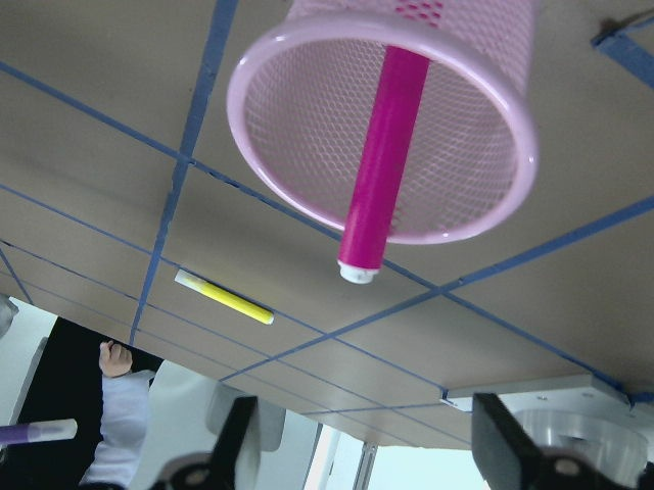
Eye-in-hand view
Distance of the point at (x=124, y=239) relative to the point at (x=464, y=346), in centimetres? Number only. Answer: 40.2
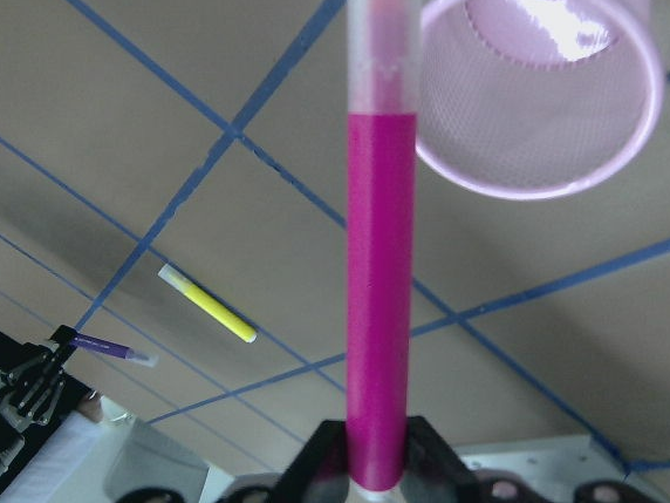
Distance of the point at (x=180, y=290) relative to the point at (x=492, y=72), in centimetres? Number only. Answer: 44.2
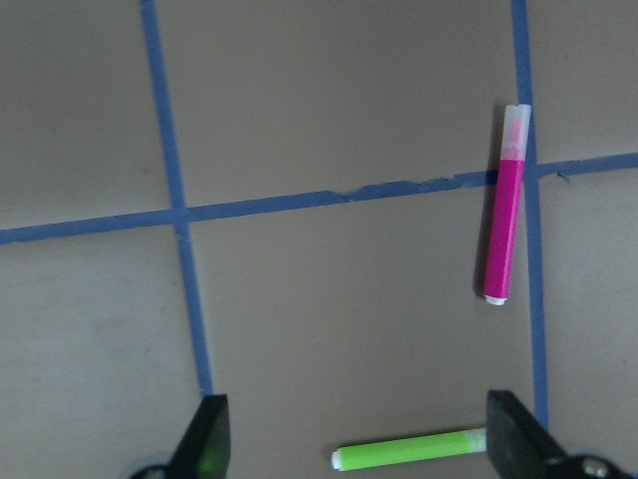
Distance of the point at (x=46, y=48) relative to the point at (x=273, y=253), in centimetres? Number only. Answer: 20.0
